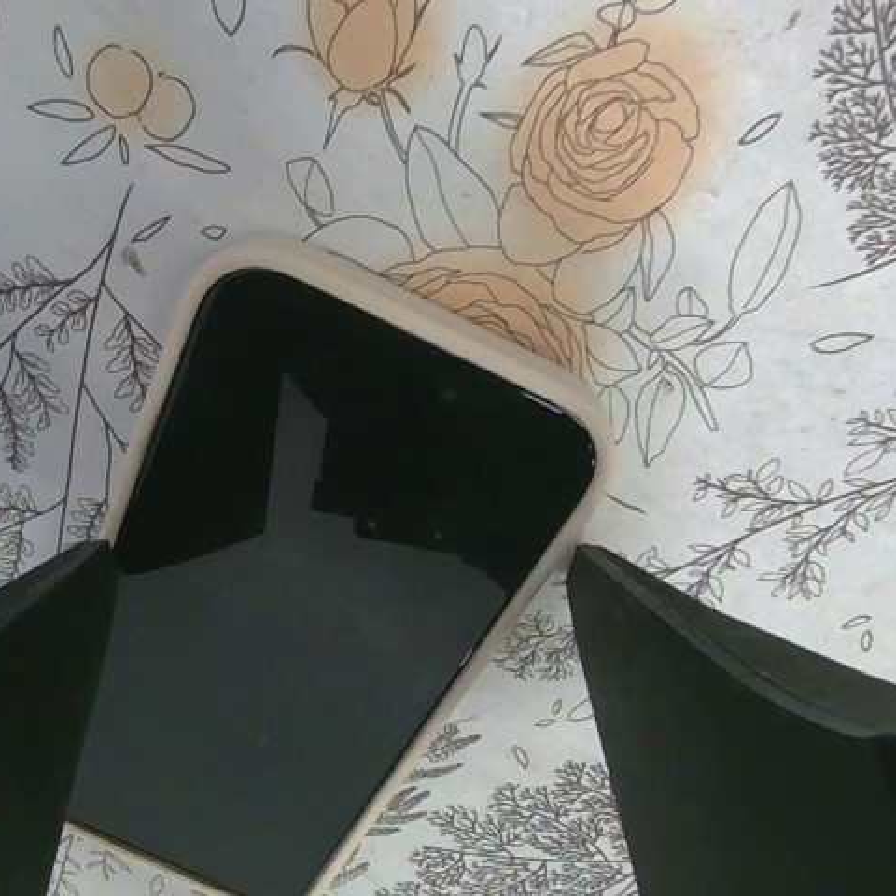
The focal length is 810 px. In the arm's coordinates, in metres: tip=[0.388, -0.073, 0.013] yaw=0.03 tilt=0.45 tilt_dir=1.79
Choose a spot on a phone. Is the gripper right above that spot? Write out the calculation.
Phone: pixel (355, 493)
Spot straight below the gripper: (345, 557)
Gap right in the image ≈ 0.002 m
Gap up in the image ≈ 0.015 m
Image right, in the arm's axes = (cos(yaw), sin(yaw)) = (cos(0.03), sin(0.03)) = (1.000, 0.030)
Image up, in the arm's axes = (-sin(yaw), cos(yaw)) = (-0.030, 1.000)
Move = gap right × image right + gap up × image up = 0.002 × (1.000, 0.030) + 0.015 × (-0.030, 1.000) = (0.002, 0.015) m
Target = tip + move = (0.388, -0.073) + (0.002, 0.015) = (0.390, -0.058) m
Length of the move = √(0.002² + 0.015²) = 0.015 m
Lined up (within 0.02 m)? 0.015 < 0.02, so yes
